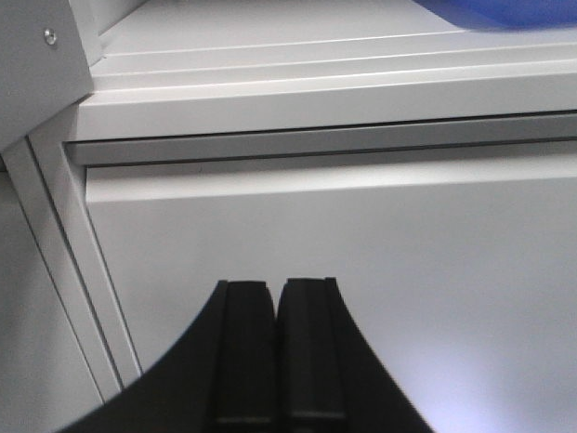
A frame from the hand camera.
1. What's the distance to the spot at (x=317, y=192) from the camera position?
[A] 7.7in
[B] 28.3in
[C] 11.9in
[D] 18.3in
C
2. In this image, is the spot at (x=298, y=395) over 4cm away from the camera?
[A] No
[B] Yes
B
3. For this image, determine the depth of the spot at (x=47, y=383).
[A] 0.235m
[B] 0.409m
B
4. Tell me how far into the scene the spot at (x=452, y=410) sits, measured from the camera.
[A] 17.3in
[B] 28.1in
A
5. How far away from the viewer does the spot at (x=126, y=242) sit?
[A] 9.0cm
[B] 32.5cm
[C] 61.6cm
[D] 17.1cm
B
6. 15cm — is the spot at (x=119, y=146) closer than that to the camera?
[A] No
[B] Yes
A
